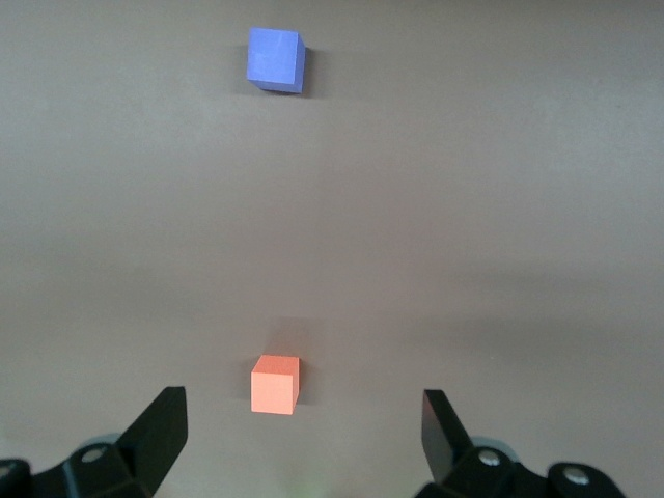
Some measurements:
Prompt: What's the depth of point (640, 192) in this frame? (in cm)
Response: 54.1

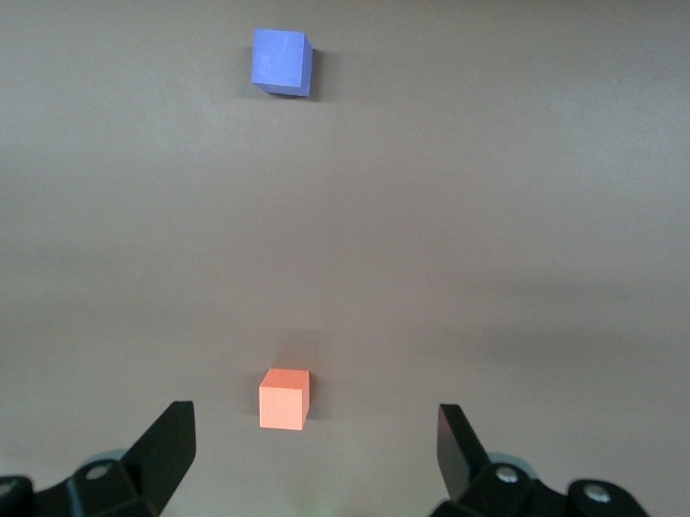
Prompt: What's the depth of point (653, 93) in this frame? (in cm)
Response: 51.7

